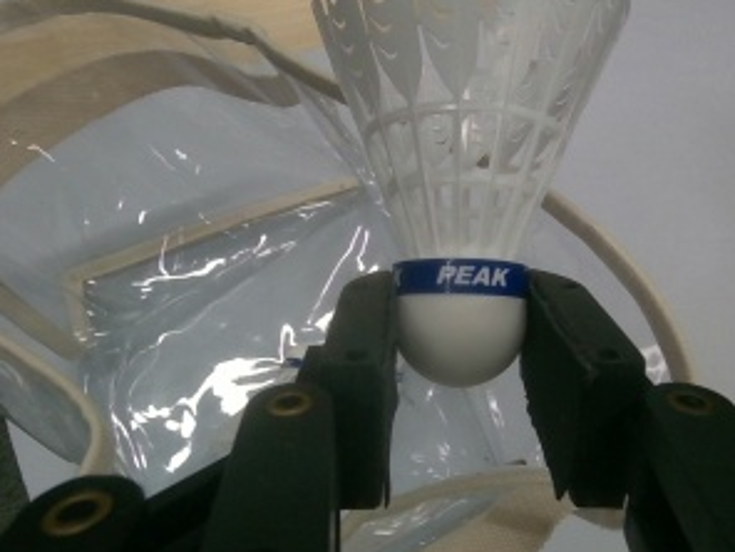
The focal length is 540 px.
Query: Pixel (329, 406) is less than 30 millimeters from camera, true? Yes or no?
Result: No.
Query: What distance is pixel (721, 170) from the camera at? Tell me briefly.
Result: Maybe 445 millimeters.
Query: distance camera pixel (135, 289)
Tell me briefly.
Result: It's about 346 millimeters away.
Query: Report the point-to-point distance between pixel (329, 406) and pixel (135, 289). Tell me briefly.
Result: roughly 309 millimeters
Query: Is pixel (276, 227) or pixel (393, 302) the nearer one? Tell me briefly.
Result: Pixel (393, 302) is nearer the lens.
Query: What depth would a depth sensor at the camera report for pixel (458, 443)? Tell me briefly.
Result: 343 millimeters or so.
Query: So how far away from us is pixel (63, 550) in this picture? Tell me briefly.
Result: Approximately 53 millimeters.
